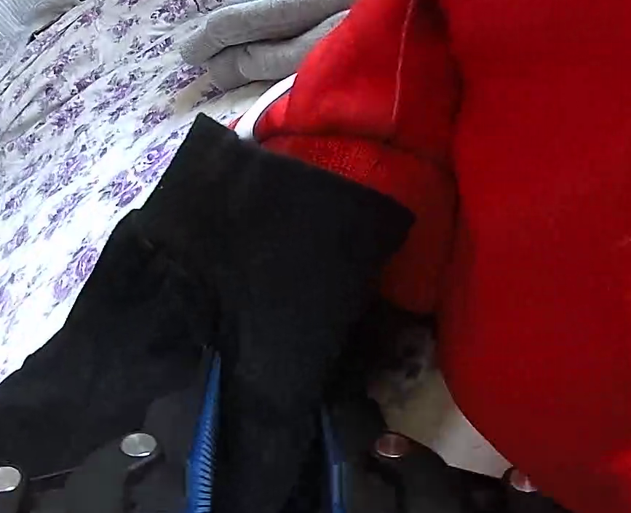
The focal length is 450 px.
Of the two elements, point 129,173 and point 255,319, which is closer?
point 255,319

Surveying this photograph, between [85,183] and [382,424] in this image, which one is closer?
[382,424]

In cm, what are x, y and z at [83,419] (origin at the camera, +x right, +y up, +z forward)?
(-8.0, -5.8, 13.4)

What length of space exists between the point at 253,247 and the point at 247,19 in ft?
0.662

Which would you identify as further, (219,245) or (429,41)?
(219,245)

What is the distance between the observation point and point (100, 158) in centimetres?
33.4

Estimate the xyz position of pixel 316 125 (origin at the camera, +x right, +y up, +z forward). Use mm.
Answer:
(0, 28, 95)

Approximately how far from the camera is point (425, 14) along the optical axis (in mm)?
80

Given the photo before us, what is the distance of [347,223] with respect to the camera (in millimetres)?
90

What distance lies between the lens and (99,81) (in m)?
0.510

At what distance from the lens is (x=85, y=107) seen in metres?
0.476

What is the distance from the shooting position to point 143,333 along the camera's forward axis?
134 mm

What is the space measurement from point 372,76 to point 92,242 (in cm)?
20.7

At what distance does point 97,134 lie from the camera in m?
0.384

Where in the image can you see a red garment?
[627, 189]

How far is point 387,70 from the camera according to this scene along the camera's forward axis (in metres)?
0.086

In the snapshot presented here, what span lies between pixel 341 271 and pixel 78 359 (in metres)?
0.118

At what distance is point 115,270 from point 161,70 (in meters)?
0.370
